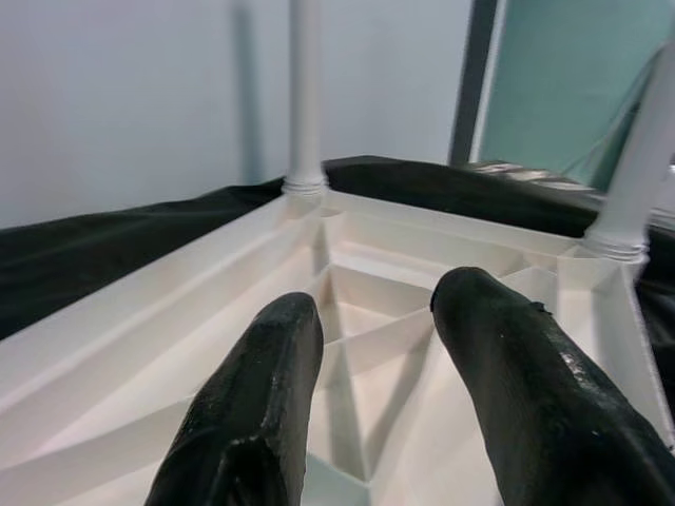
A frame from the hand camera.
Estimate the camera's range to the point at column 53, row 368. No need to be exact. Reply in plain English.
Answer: Measured from the camera, the point at column 53, row 368 is 24 cm away.
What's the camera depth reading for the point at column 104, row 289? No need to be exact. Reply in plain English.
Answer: The camera is separated from the point at column 104, row 289 by 28 cm.
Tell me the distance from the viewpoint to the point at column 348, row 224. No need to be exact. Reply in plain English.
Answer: From the lens, the point at column 348, row 224 is about 43 cm away.
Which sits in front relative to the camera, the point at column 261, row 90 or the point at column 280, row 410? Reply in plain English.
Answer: Of the point at column 261, row 90 and the point at column 280, row 410, the lower depth value goes to the point at column 280, row 410.
